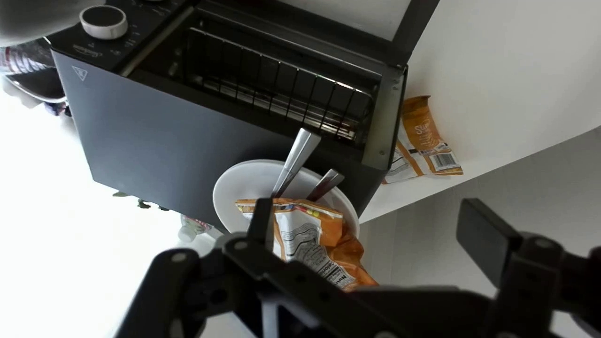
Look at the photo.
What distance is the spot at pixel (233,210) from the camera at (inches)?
around 16.1 inches
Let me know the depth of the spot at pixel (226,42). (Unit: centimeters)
around 41.2 centimeters
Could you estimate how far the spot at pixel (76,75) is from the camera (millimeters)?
around 351 millimeters
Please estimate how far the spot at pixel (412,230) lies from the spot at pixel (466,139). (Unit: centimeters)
around 80.5 centimeters
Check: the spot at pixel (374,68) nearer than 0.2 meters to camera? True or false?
false
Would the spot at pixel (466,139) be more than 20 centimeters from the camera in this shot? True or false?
true
